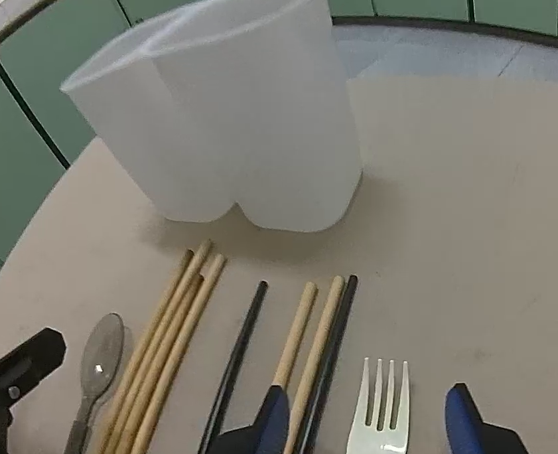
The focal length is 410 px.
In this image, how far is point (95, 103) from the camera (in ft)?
0.63

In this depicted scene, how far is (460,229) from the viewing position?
185mm

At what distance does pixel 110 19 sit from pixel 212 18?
139.8cm

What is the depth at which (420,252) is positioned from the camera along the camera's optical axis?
184 millimetres

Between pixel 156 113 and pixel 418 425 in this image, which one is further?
pixel 156 113

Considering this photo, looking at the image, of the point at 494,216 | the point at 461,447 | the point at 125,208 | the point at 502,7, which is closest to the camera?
the point at 461,447

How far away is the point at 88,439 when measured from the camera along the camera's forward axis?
0.601 ft

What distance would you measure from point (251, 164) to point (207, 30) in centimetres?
7.6

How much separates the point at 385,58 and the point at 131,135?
142.6 cm

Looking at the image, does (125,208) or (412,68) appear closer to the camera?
(125,208)

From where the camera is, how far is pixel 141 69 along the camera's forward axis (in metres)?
0.16

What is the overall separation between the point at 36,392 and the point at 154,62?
21.5cm

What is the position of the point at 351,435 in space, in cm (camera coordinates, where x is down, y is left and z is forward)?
(7.8, -2.5, 13.7)

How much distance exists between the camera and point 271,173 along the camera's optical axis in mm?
189

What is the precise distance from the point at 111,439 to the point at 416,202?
0.665 feet

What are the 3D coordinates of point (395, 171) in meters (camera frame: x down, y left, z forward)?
(-0.033, -0.066, 0.229)

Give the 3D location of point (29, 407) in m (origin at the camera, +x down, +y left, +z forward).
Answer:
(0.108, 0.175, 0.217)

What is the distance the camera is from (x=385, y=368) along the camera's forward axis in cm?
15.2

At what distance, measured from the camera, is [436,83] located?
0.28m

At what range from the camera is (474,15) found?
1.33m

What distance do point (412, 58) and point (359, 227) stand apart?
4.541 ft

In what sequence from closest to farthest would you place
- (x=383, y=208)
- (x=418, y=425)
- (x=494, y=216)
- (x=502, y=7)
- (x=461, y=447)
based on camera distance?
(x=461, y=447)
(x=418, y=425)
(x=494, y=216)
(x=383, y=208)
(x=502, y=7)
